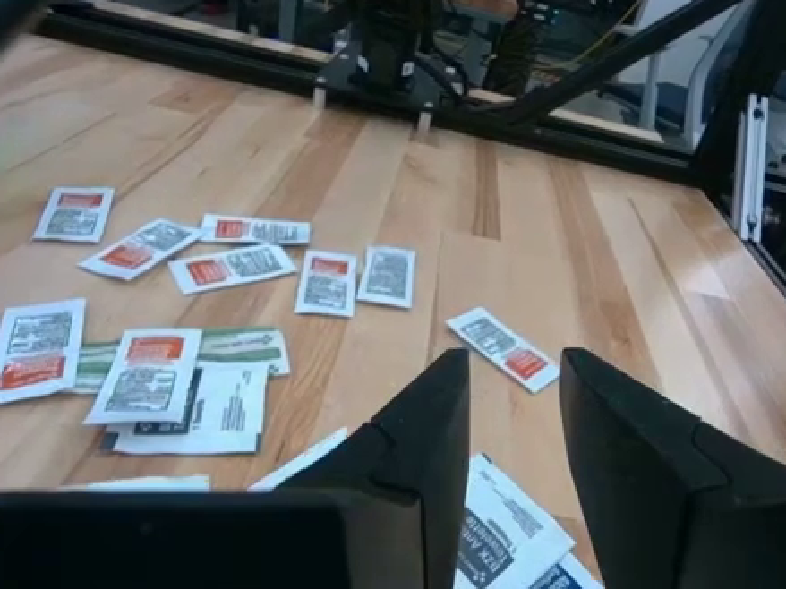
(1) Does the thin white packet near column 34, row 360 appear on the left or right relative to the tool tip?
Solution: left
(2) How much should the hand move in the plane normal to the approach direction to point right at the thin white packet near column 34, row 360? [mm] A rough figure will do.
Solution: left by 190; down by 59
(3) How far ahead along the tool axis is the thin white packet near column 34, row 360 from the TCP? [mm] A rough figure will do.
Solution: 115
